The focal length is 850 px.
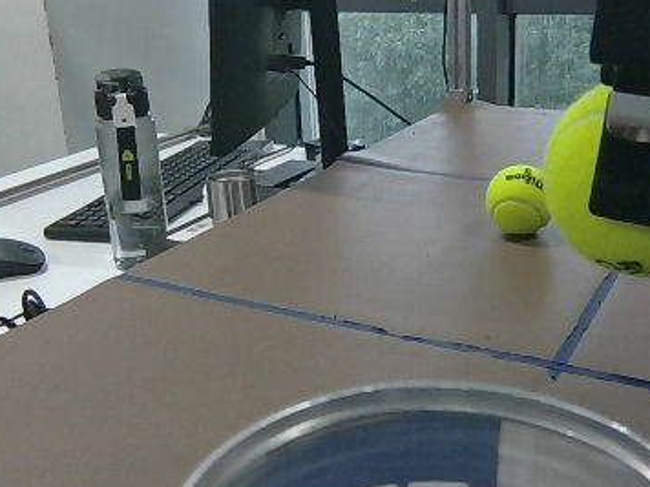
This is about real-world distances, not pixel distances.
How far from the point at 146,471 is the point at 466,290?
313 mm

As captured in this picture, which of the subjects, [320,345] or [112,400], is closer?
[112,400]

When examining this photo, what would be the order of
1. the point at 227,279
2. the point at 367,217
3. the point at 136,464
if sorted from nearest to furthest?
the point at 136,464 → the point at 227,279 → the point at 367,217

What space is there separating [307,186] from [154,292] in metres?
0.32

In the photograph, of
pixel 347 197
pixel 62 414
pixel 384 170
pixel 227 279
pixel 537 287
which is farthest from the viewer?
pixel 384 170

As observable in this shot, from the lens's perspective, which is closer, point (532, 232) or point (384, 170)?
point (532, 232)

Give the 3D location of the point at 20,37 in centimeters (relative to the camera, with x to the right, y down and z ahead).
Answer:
(-80.0, -54.6, 228.9)

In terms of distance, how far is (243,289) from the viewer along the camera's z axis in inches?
28.84

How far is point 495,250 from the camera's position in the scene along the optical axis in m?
0.78

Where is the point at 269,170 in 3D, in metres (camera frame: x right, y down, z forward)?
(-0.089, -0.117, 1.368)

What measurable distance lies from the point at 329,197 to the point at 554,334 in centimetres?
39.8

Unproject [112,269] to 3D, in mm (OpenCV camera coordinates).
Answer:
(-258, 31, 1058)

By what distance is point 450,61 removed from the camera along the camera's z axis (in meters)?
1.35

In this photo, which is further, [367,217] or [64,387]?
[367,217]

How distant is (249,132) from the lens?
110.3 cm

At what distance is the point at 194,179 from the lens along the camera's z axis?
1.35 meters

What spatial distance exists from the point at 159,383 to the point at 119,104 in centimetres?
48.6

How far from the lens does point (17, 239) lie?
110.1 cm

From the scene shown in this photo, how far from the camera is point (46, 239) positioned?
46.04 inches

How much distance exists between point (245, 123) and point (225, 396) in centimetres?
57.9

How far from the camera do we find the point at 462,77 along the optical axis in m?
1.35

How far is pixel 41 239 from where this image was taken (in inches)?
46.15

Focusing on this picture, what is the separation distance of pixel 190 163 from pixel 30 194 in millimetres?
257
